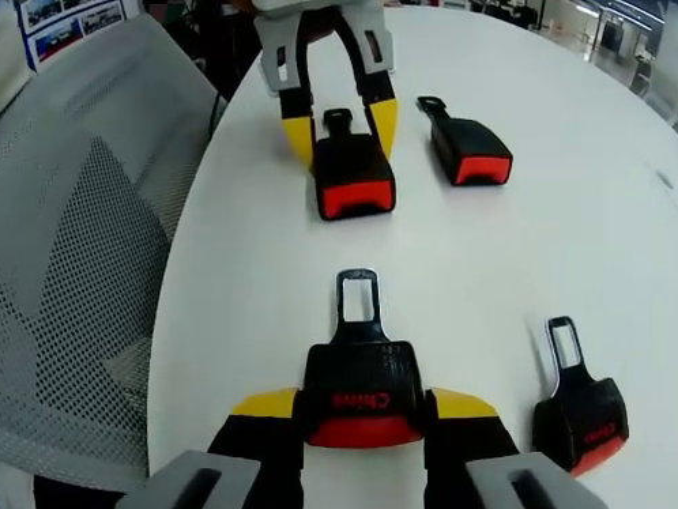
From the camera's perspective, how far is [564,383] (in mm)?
100

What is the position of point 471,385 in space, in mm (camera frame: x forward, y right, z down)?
(123, 66, 65)

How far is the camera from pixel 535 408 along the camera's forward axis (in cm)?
10.7

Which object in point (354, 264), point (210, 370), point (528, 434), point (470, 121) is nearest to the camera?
point (528, 434)

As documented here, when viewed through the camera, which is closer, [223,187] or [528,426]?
[528,426]

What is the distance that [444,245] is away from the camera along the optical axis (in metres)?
0.176

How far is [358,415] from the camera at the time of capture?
10.1cm

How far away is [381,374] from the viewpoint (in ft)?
0.373

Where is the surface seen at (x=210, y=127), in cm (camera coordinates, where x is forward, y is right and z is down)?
(32.5, -16.7, -16.7)

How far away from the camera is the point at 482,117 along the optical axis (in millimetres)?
282

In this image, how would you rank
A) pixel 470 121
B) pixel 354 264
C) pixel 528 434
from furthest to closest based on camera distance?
pixel 470 121
pixel 354 264
pixel 528 434

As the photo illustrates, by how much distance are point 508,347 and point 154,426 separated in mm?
204

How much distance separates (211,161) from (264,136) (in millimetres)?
59

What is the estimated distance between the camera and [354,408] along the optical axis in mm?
102

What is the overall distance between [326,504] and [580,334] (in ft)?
0.567

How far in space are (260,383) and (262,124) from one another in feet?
0.877

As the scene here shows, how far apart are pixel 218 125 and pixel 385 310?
0.297m

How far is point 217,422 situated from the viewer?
121 mm

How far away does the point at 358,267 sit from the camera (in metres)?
0.172

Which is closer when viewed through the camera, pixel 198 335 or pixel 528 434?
pixel 528 434

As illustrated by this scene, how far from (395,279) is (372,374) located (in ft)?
0.213

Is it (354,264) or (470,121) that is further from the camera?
(470,121)

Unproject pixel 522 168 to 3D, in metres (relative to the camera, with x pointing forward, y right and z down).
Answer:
(0.224, 0.169, -0.084)
